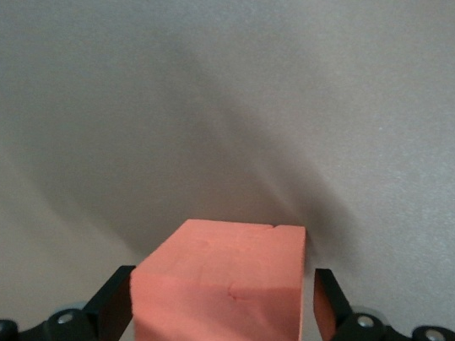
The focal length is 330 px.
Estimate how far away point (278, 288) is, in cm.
10.6
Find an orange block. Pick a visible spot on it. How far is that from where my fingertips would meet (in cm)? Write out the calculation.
Where the fingertips would meet: pixel (226, 289), depth ≈ 16.4 cm
Orange block: pixel (216, 294), depth ≈ 10.9 cm
Forward = object depth - fingertip depth = 10.9 - 16.4 = -5.5 cm
Right of the fingertips ≈ 0.0 cm
Down from the fingertips ≈ -1.9 cm
Total distance = √(forward² + right² + down²) = √((-5.5)² + 0.0² + (-1.9)²) = 5.8 cm
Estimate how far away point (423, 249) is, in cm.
14.9
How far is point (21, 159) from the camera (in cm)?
18.5
